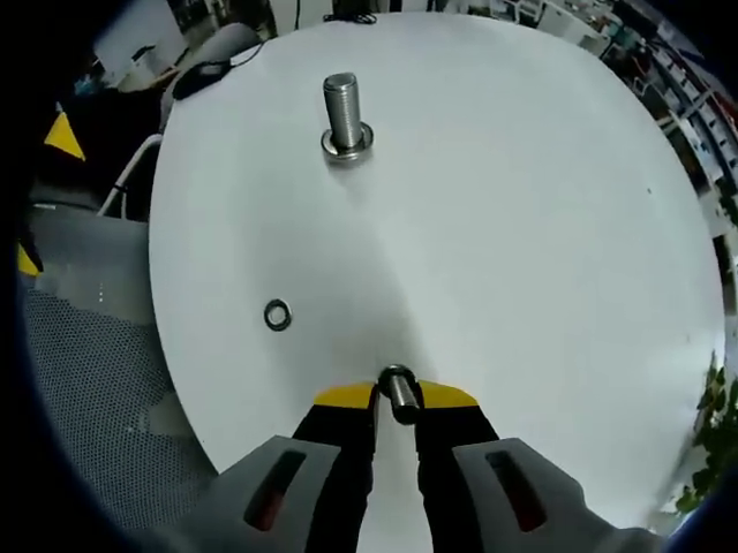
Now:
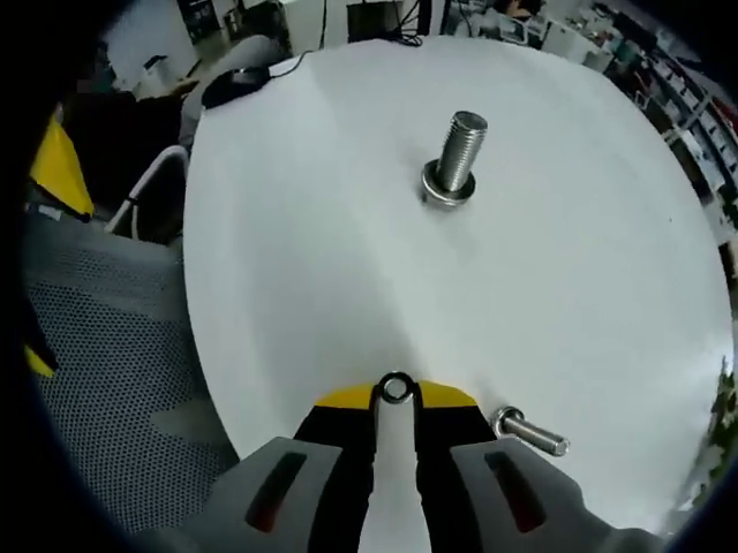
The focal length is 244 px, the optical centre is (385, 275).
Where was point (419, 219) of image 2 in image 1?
[324, 177]
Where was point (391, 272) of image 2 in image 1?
[292, 225]
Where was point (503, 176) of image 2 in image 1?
[423, 132]
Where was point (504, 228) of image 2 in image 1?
[412, 179]
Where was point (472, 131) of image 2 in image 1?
[343, 88]
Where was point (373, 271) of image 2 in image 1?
[277, 225]
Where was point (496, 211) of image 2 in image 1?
[406, 164]
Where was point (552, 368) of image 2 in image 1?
[465, 328]
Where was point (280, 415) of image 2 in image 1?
[205, 353]
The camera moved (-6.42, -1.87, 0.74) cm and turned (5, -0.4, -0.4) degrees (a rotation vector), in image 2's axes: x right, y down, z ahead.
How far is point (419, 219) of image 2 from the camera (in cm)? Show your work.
In image 1: (324, 177)
Lens distortion: too large to triangulate
Depth ≈ 15.7 cm
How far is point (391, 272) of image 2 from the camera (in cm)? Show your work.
In image 1: (292, 225)
Lens distortion: small
Without the rotation = (292, 225) rotated by (-5, 0.4, 0.4) degrees = (295, 246)
Disparity in x = 295 - 391 = -96 px
Pixels from centre = 295 - 385 = -90 px
Depth = (focal length · move right - pixels from centre · move ahead) / disparity = (244 · (-6.42) - (-90) · 0.74) / (-96) = (-1566.48 - (-66.6)) / (-96) = -1499.88 / (-96) = 15.6 cm
